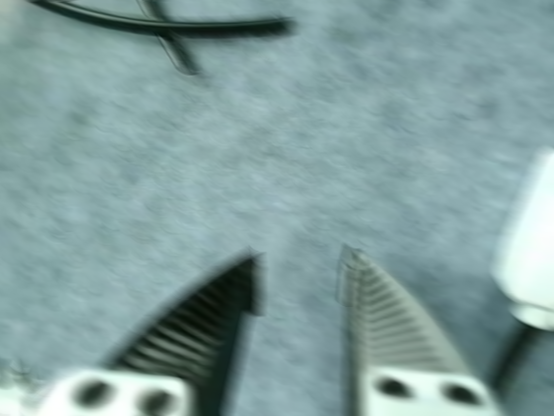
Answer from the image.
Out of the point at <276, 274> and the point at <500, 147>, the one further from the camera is the point at <276, 274>.
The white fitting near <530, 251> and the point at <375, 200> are 5.0 cm apart.
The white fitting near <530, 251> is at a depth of 12.1 cm.
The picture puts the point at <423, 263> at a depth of 14.6 cm.
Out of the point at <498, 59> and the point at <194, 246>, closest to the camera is the point at <498, 59>.
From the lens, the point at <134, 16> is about 13.7 cm away.
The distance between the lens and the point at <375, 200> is 14.3 cm.
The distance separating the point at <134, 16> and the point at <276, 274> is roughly 10.8 cm.
